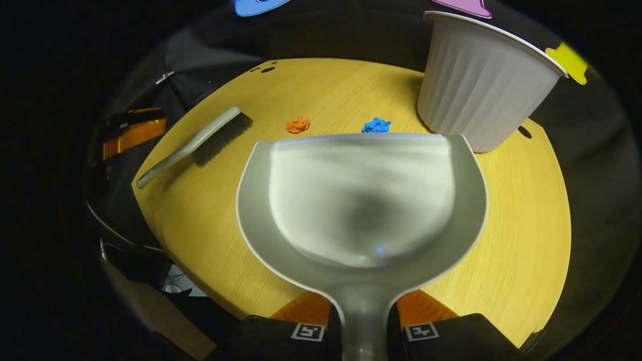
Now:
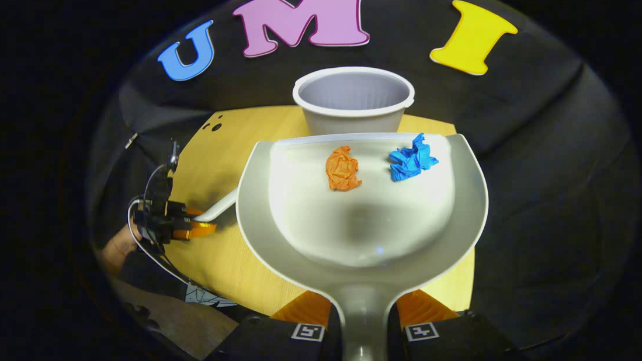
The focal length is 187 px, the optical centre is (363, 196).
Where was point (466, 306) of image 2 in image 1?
[544, 300]
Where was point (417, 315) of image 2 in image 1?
on the gripper
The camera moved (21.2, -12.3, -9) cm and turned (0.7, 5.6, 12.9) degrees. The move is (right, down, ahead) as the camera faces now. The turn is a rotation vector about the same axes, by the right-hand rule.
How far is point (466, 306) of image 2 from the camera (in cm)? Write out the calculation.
Same point in image 1: (544, 300)
Lens distortion: too large to triangulate
Depth ~ 33.0 cm
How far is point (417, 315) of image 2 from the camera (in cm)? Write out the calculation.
Same point in image 1: it moves with the camera, so can't triangulate
Depth ~ 8.1 cm
